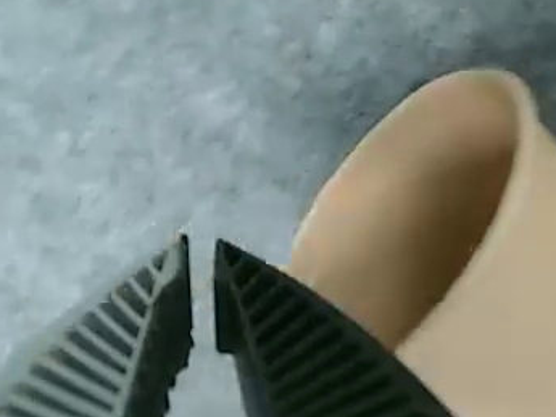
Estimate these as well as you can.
Q: How far from the camera would you say the surface at x=47, y=348 is? Answer in a sentence.
A: The depth is 10 centimeters.
Q: Between the surface at x=10, y=404 and the surface at x=298, y=317, what's the distance? Tell me briefly.
A: Close to 4 centimeters.
Q: From this vantage point, how far off is the surface at x=28, y=411? Answer in a sentence.
A: The camera is 9 centimeters from the surface at x=28, y=411.
Q: What depth would a depth sensor at the camera report for the surface at x=10, y=404? Tell me briefly.
A: Approximately 9 centimeters.
